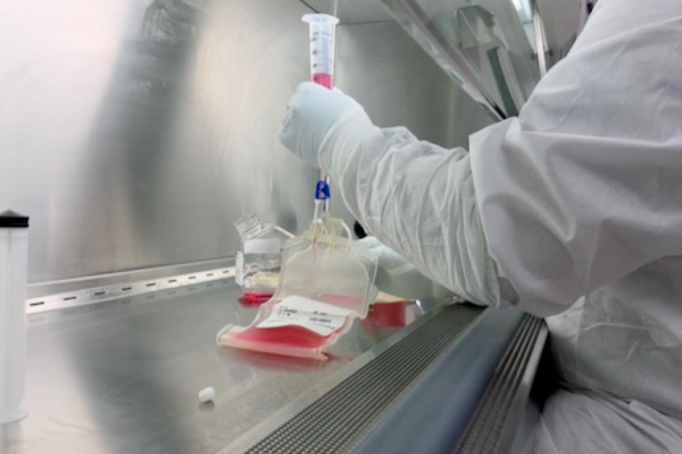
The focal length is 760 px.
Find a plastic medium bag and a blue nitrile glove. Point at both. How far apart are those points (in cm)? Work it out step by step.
Plastic medium bag: pixel (311, 294), depth ≈ 99.6 cm
Blue nitrile glove: pixel (312, 118), depth ≈ 84.9 cm
Gap across the image ≈ 21.1 cm
Depth gap = 99.6 - 84.9 = 14.7 cm
Straight-line distance = √(gap across the image² + depth gap²) = √(21.1² + 14.7²) = 25.7 cm
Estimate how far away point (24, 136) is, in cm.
93.6
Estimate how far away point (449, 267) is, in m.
0.745
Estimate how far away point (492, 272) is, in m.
0.722
